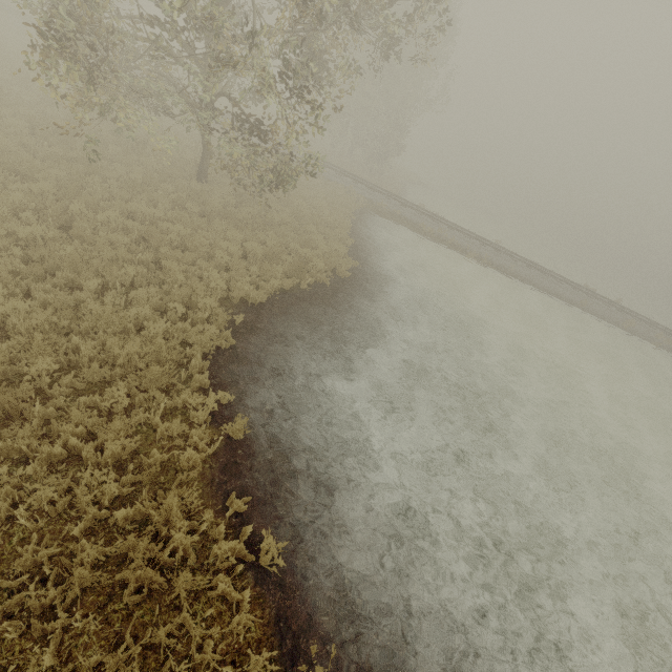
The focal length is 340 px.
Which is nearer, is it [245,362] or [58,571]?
[58,571]

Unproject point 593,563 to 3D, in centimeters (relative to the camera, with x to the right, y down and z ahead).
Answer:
(602, 531, 785)

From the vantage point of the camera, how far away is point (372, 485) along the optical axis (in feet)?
22.9

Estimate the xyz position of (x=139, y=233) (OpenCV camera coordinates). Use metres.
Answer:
(-5.89, -3.06, 10.05)

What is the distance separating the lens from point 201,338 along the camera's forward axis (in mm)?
7664

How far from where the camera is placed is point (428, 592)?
5.78m

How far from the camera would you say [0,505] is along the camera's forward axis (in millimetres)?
4230

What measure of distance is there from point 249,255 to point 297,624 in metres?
9.81

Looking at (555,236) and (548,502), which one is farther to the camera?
(555,236)

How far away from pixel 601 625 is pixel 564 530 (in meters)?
1.86

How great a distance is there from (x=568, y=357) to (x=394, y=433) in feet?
48.3

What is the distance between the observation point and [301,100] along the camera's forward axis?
9.49 metres

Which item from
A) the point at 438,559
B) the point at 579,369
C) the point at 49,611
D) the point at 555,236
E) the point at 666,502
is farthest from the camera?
the point at 555,236

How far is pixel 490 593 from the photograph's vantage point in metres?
6.25

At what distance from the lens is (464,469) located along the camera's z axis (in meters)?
8.43

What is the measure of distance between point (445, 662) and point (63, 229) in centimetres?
1277

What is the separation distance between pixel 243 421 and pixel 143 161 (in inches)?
541

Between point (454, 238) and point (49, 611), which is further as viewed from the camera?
point (454, 238)

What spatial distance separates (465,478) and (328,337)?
5.26 m

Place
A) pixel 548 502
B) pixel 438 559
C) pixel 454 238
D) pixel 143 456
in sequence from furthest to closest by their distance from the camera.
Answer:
pixel 454 238
pixel 548 502
pixel 438 559
pixel 143 456

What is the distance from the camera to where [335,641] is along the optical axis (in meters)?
4.71

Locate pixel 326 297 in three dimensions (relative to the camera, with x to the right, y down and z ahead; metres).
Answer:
(-0.36, -1.37, 12.01)

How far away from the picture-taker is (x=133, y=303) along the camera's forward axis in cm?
772
